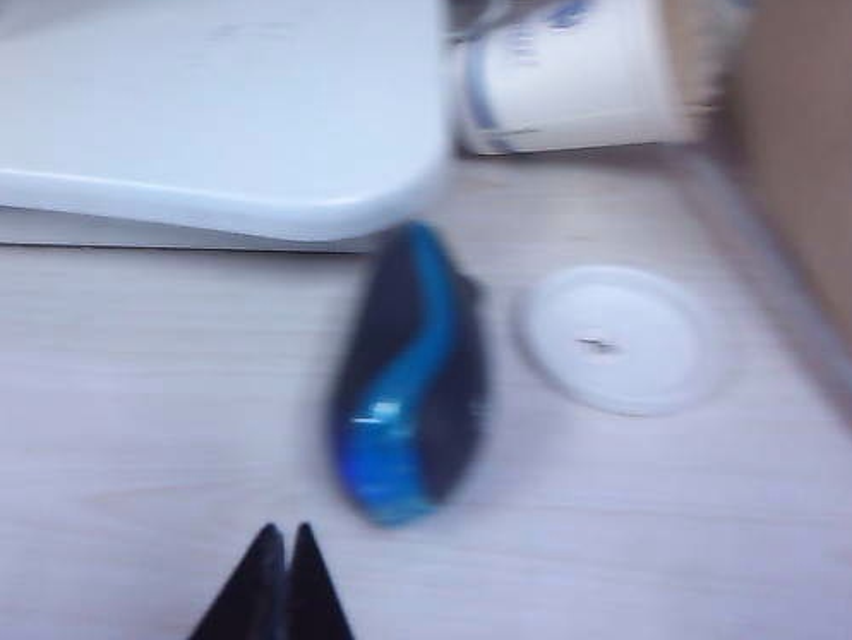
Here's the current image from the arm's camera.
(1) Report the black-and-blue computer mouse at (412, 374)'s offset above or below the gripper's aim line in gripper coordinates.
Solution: 62 millimeters down.
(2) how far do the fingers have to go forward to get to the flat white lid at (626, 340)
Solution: Around 159 millimeters.
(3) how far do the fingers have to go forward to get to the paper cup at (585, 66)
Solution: Around 235 millimeters.
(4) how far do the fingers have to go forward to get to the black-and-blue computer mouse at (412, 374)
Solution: Around 95 millimeters.
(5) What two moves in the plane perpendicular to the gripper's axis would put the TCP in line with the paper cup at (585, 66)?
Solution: 91 millimeters right; 26 millimeters down.
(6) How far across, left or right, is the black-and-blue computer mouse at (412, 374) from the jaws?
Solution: 20 millimeters right.
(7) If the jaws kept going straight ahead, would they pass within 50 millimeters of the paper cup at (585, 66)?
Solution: No.
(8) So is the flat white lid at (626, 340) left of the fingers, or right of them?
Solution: Right.
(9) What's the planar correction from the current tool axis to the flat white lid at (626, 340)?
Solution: 100 millimeters right; 101 millimeters down.
